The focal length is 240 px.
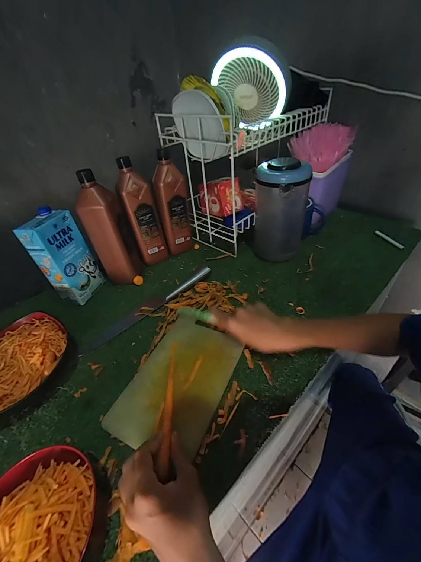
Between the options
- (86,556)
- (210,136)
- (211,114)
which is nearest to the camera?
(86,556)

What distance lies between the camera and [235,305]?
0.517m

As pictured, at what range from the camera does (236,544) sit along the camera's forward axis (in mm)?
938

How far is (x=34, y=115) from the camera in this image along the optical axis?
38.62 inches

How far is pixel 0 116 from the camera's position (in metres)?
0.939

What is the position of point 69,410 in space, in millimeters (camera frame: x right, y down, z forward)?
(-225, 206, 388)

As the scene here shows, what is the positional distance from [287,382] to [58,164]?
1281mm

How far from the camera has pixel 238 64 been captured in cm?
55.0

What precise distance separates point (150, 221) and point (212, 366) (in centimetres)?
38.6

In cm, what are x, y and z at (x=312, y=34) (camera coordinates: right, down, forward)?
(18.8, -45.2, 44.6)

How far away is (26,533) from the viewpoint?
0.233 m

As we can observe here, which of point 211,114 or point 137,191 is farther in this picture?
point 137,191

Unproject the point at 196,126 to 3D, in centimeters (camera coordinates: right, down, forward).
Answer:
(-3.3, -35.1, 55.3)

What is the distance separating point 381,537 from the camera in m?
0.254

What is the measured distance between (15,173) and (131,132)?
0.592 meters

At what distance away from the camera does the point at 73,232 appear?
0.540m

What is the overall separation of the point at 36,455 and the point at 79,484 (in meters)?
0.062

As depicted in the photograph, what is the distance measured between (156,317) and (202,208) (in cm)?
39.6

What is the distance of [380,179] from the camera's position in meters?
0.796

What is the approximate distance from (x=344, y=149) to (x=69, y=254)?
729 mm

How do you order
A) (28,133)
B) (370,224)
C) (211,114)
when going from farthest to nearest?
(28,133) > (370,224) > (211,114)

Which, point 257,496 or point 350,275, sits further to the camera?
point 257,496

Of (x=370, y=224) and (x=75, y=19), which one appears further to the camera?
(x=75, y=19)
